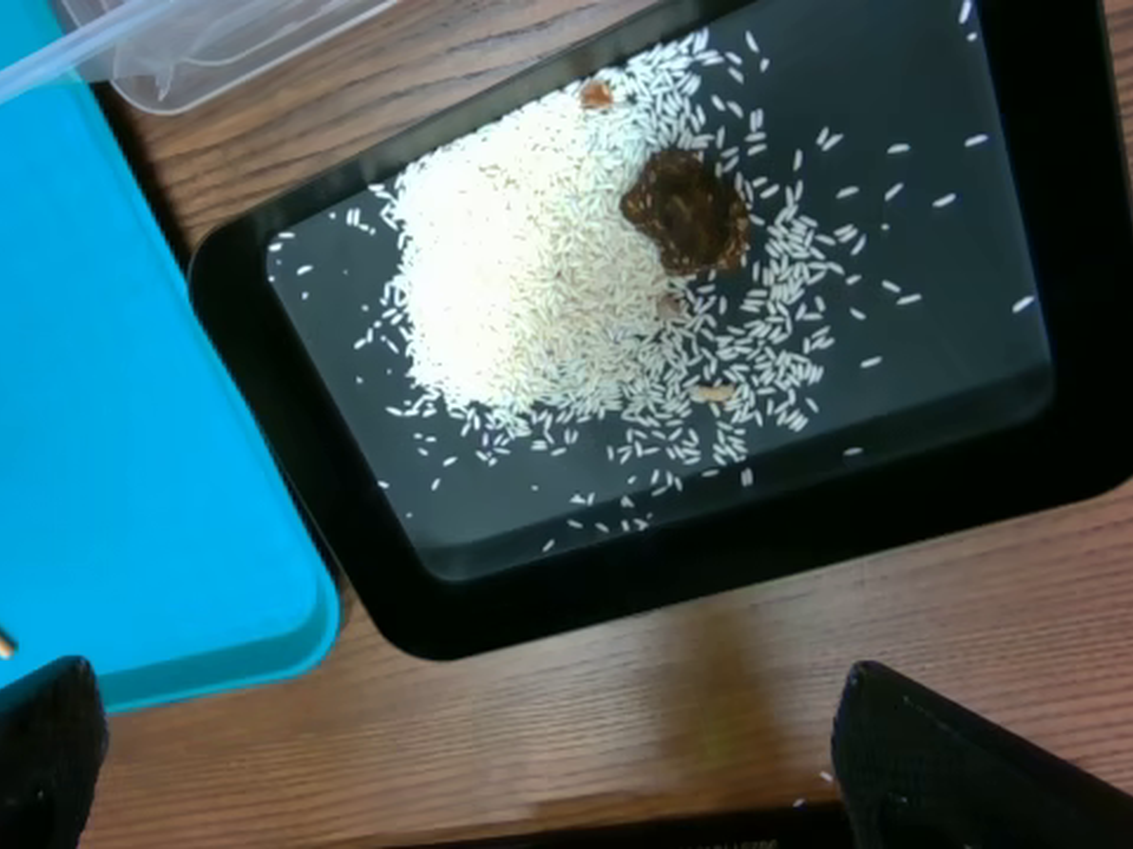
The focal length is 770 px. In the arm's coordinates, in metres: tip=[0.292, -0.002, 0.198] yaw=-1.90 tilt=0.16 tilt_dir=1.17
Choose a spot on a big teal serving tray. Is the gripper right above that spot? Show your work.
Big teal serving tray: at (24, 413)
Spot straight below the gripper: (556, 294)
Offset right in the picture ≈ -0.235 m
Offset up in the picture ≈ -0.066 m
Picture right, in the arm's axes = (cos(yaw), sin(yaw)) = (cos(-1.90), sin(-1.90)) = (-0.323, -0.946)
Picture up, in the arm's axes = (-sin(yaw), cos(yaw)) = (0.946, -0.323)
Move = offset right × picture right + offset up × picture up = -0.235 × (-0.323, -0.946) + (-0.066) × (0.946, -0.323) = (0.013, 0.244) m
Target = tip + move = (0.292, -0.002) + (0.013, 0.244) = (0.305, 0.242) m
Distance to move = √(0.013² + 0.244²) = 0.244 m
Lined up (within 0.02 m)? 0.244 ≥ 0.02, so no
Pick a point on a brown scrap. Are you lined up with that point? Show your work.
Brown scrap: at (685, 203)
Spot straight below the gripper: (556, 294)
Offset right in the picture ≈ 0.040 m
Offset up in the picture ≈ 0.036 m
Picture right, in the arm's axes = (cos(yaw), sin(yaw)) = (cos(-1.90), sin(-1.90)) = (-0.323, -0.946)
Picture up, in the arm's axes = (-sin(yaw), cos(yaw)) = (0.946, -0.323)
Move = offset right × picture right + offset up × picture up = 0.040 × (-0.323, -0.946) + 0.036 × (0.946, -0.323) = (0.021, -0.049) m
Target = tip + move = (0.292, -0.002) + (0.021, -0.049) = (0.313, -0.051) m
Distance to move = √(0.021² + (-0.049)²) = 0.053 m
Lined up (within 0.02 m)? 0.053 ≥ 0.02, so no
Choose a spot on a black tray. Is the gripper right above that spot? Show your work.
Black tray: at (1042, 432)
Spot straight below the gripper: (556, 294)
Offset right in the picture ≈ 0.170 m
Offset up in the picture ≈ -0.041 m
Picture right, in the arm's axes = (cos(yaw), sin(yaw)) = (cos(-1.90), sin(-1.90)) = (-0.323, -0.946)
Picture up, in the arm's axes = (-sin(yaw), cos(yaw)) = (0.946, -0.323)
Move = offset right × picture right + offset up × picture up = 0.170 × (-0.323, -0.946) + (-0.041) × (0.946, -0.323) = (-0.094, -0.148) m
Target = tip + move = (0.292, -0.002) + (-0.094, -0.148) = (0.198, -0.150) m
Distance to move = √((-0.094)² + (-0.148)²) = 0.175 m
Lined up (within 0.02 m)? 0.175 ≥ 0.02, so no
